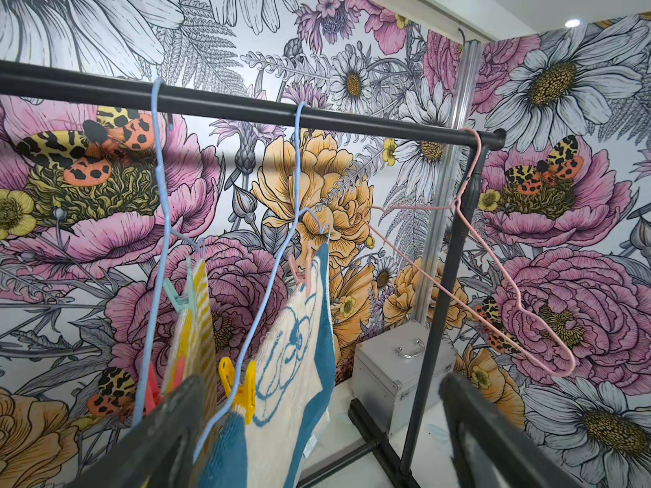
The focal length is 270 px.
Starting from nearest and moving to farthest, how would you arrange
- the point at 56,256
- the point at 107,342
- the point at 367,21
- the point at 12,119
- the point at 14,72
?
the point at 14,72
the point at 12,119
the point at 56,256
the point at 107,342
the point at 367,21

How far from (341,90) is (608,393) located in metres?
0.877

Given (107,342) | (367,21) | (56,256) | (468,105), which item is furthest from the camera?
(468,105)

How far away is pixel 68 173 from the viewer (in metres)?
0.370

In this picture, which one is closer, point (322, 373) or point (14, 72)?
point (14, 72)

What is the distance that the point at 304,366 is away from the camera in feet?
1.287

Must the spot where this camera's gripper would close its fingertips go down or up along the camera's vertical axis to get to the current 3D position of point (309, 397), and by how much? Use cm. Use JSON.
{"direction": "down", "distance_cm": 18.1}

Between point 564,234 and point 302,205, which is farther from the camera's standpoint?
point 564,234

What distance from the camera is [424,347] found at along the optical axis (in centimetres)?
77.7

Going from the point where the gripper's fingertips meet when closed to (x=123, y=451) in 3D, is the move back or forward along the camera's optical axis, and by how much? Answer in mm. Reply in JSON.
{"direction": "back", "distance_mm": 31}

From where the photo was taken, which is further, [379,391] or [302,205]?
[379,391]

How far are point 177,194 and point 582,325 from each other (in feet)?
3.000

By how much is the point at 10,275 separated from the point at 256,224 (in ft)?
1.125

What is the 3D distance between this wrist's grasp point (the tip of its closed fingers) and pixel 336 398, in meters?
0.805

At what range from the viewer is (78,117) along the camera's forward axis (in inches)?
14.12

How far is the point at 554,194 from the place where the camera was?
2.157 ft

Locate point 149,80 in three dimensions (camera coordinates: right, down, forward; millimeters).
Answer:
(-253, -221, 390)

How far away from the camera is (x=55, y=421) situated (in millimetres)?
447

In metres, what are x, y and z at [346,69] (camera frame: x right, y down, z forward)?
(0.045, -0.347, 0.572)

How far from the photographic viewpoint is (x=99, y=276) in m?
0.424

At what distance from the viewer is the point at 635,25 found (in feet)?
1.695

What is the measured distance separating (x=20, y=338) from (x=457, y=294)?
1.001 meters

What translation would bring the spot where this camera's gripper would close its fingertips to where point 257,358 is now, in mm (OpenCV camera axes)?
(-61, 47, 151)

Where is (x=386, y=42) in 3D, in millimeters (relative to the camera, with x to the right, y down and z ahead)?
(139, -429, 608)

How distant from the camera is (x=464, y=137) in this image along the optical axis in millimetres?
369

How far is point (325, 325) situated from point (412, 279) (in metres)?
0.588

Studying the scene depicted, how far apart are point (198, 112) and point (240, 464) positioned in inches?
10.43
